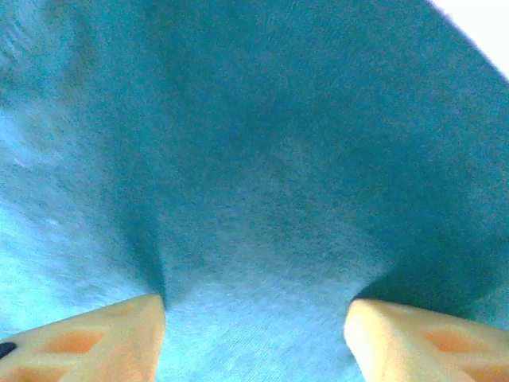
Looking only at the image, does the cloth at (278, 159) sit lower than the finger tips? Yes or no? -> no
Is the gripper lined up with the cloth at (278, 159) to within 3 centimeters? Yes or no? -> no
